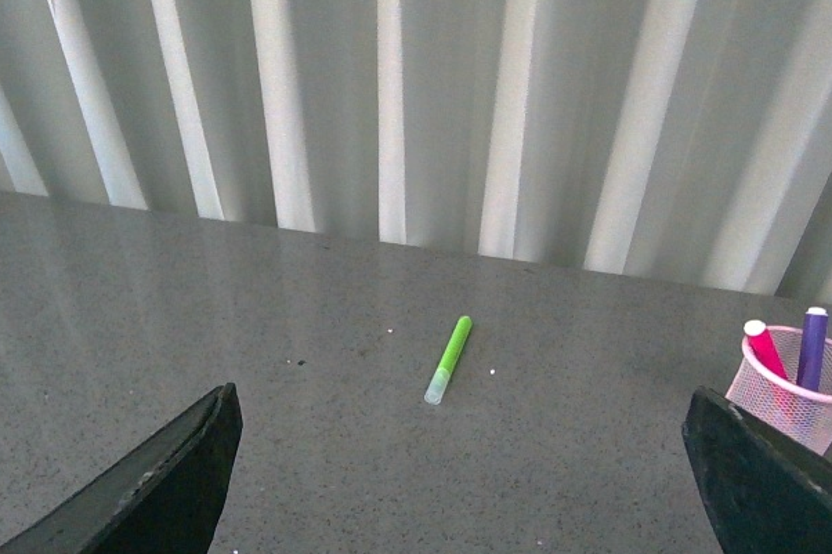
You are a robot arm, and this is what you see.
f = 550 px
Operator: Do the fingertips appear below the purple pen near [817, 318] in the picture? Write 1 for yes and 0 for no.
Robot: 1.
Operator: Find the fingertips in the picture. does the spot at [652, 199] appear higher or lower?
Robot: Higher.
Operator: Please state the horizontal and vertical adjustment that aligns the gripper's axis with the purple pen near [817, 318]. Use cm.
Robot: Right 30.6 cm and down 15.7 cm.
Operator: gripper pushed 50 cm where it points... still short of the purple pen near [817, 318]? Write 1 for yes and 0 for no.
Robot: 0
